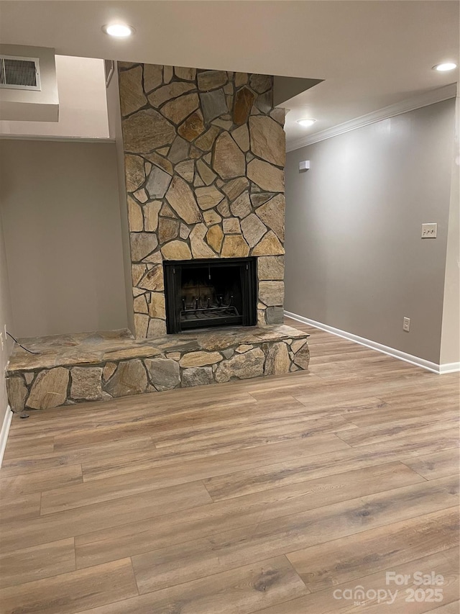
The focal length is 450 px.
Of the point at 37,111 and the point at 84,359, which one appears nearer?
the point at 37,111

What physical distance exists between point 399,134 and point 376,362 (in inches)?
82.6

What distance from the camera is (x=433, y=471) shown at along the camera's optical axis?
2.41 meters

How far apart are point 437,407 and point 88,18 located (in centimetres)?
323

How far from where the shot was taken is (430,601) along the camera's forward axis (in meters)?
1.60

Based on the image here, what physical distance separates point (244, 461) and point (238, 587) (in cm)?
91

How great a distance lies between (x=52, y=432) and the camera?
3008 millimetres

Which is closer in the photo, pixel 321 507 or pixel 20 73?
pixel 321 507

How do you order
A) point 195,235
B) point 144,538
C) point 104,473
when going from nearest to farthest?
point 144,538, point 104,473, point 195,235

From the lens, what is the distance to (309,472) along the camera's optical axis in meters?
2.44

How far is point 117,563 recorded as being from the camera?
181cm

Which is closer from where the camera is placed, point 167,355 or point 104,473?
point 104,473

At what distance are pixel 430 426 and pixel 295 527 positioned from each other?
1.42 m

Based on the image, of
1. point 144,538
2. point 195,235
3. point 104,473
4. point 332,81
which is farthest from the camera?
point 195,235

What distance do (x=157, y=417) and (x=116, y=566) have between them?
1.43 m

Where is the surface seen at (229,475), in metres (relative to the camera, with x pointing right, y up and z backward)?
(0.00, -0.90, -2.43)

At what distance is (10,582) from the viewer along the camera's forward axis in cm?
172

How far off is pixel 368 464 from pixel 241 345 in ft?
5.23

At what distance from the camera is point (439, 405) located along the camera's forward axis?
10.8 feet

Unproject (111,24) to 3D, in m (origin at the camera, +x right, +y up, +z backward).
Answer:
(-0.60, 1.44, -2.31)

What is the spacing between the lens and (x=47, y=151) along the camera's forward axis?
4211 millimetres

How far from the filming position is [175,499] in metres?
2.23

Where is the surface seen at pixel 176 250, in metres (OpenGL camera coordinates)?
(-0.46, 0.49, -3.91)
